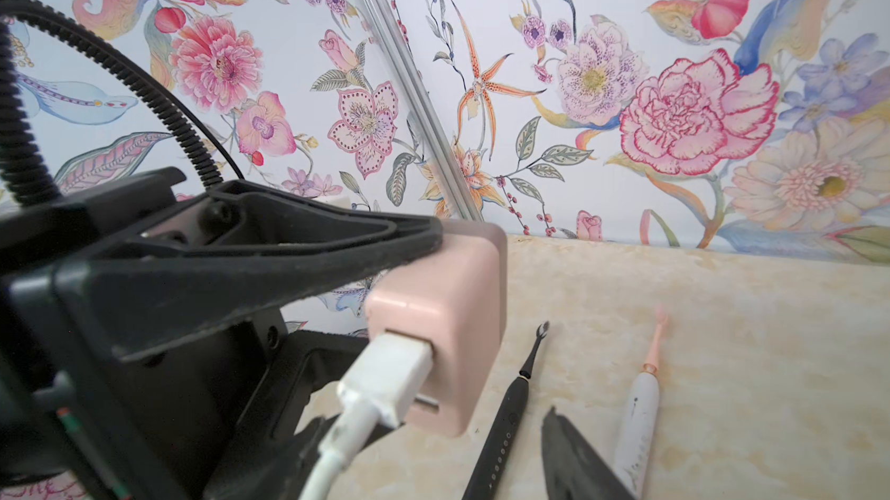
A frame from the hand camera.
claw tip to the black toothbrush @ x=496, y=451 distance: 0.272 m
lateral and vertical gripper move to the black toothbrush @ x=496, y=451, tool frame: right by 0.053 m, then down by 0.221 m
